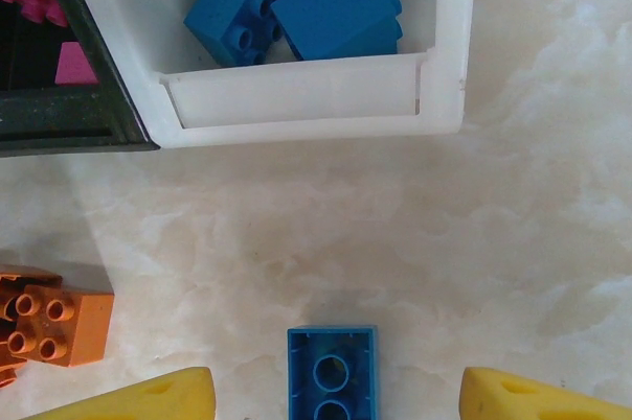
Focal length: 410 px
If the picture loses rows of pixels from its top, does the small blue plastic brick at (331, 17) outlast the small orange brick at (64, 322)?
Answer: no
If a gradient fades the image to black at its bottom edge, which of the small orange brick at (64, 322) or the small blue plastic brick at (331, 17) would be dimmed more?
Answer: the small orange brick
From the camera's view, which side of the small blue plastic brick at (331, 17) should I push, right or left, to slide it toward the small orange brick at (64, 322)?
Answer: right
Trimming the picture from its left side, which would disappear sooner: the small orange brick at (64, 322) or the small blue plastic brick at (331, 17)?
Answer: the small orange brick
